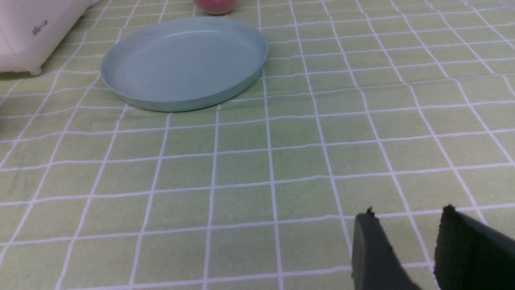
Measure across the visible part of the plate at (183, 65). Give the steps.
Physical span ≈ 18.5 cm
Opposite edges: (103, 80), (268, 49)
Apparent span = √((268 − 103)² + (80 − 49)²) = 168 px
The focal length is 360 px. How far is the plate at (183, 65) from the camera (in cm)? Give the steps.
Distance = focal length × physical span / apparent span = 360 × 18.5 / 168 = 39.6 cm
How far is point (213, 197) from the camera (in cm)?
28.5
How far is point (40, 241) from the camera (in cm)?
26.5
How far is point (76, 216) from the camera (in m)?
0.28
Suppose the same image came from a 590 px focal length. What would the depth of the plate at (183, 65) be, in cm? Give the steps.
Distance = focal length × physical span / apparent span = 590 × 18.5 / 168 = 65.0 cm
